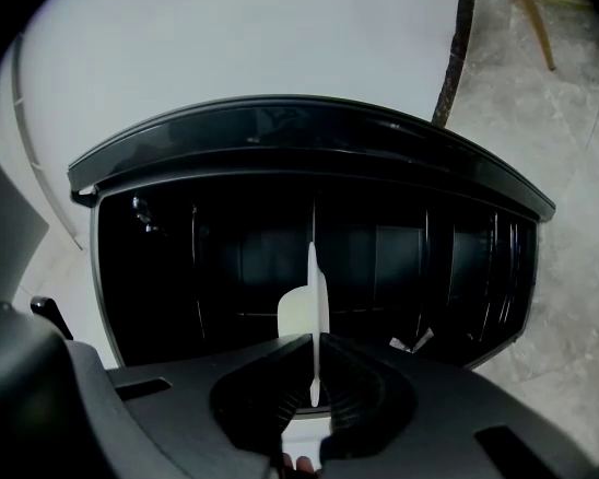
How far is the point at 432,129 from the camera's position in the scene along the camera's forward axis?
0.408ft

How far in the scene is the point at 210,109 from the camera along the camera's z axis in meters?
0.120

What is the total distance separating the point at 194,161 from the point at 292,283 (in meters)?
0.416

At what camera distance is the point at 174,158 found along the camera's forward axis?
14.8 centimetres

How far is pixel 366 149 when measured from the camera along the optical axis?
15.4cm

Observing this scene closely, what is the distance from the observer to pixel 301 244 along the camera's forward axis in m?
0.496

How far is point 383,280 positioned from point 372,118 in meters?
0.498

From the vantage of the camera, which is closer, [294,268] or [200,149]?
[200,149]

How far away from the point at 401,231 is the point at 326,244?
26.8 cm

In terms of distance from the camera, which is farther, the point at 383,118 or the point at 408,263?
the point at 408,263

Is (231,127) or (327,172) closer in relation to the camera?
(231,127)

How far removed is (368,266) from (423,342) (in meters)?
0.276

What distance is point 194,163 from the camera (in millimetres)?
164

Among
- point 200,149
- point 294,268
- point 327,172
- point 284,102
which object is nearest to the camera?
point 284,102

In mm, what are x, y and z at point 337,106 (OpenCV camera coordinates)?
(30, -117, 121)

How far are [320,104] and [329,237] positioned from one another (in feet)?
1.310

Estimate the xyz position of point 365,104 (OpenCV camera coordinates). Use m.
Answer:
(0.056, -0.123, 0.120)

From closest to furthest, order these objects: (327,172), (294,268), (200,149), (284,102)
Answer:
(284,102)
(200,149)
(327,172)
(294,268)

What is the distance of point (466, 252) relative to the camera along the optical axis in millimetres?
420

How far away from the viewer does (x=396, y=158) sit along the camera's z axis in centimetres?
15.8

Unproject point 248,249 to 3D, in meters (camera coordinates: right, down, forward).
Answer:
(-0.156, 0.031, 0.498)

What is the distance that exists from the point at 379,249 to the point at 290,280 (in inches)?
12.05

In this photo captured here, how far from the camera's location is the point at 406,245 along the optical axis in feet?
1.644
